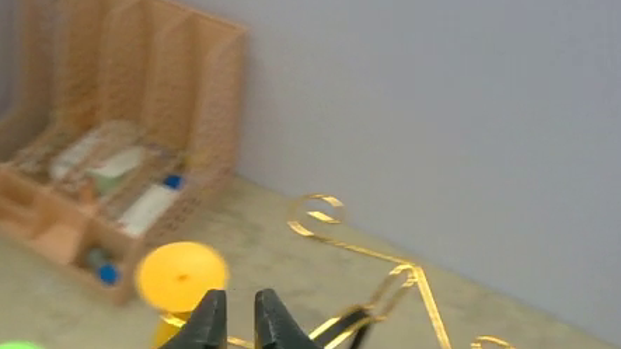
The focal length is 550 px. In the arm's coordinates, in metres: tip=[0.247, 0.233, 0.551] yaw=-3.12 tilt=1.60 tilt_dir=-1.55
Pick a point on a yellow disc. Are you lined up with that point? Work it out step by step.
Yellow disc: pixel (177, 272)
Spot straight below the gripper: below the picture
Gap right in the picture ≈ -0.040 m
Gap up in the picture ≈ 0.201 m
Picture right, in the arm's axes = (cos(yaw), sin(yaw)) = (cos(-3.12), sin(-3.12)) = (-1.000, -0.022)
Picture up, in the arm's axes = (-sin(yaw), cos(yaw)) = (0.022, -1.000)
Move = gap right × picture right + gap up × picture up = -0.040 × (-1.000, -0.022) + 0.201 × (0.022, -1.000) = (0.044, -0.200) m
Goal = tip + move = (0.247, 0.233) + (0.044, -0.200) = (0.291, 0.033) m
Distance to move = √(0.044² + (-0.200)²) = 0.205 m
Lined up (within 0.02 m)? 0.205 ≥ 0.02, so no
